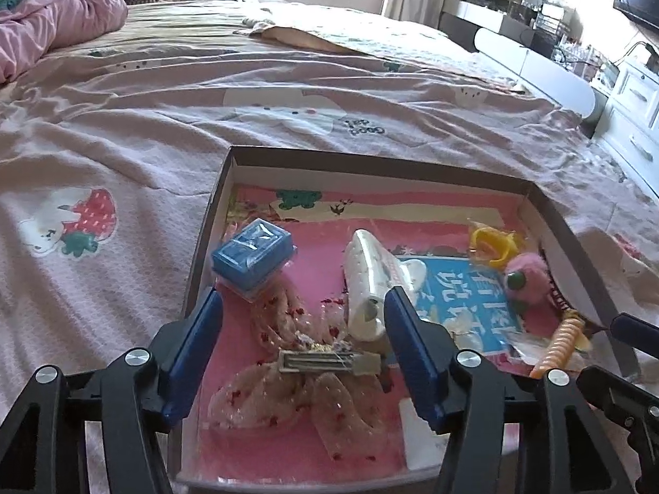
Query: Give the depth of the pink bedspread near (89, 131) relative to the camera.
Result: 12.0 in
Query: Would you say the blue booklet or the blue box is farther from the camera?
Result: the blue booklet
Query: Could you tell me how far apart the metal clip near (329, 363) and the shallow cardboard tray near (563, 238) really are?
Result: 9.9 in
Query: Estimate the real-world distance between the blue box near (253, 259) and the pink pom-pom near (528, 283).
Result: 7.4 in
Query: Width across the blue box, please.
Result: 1.8 in
